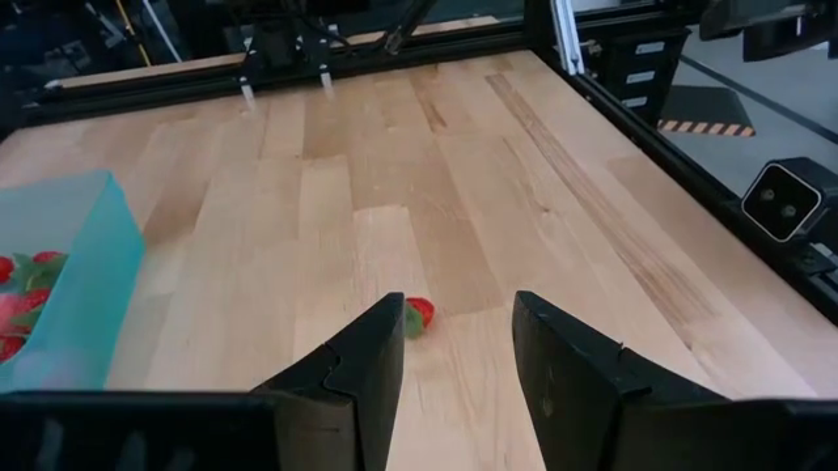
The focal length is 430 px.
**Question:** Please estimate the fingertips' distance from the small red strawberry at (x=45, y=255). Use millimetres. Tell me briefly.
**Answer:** Roughly 360 millimetres.

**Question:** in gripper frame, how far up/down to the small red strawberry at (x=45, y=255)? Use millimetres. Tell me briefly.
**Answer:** Move 64 millimetres down.

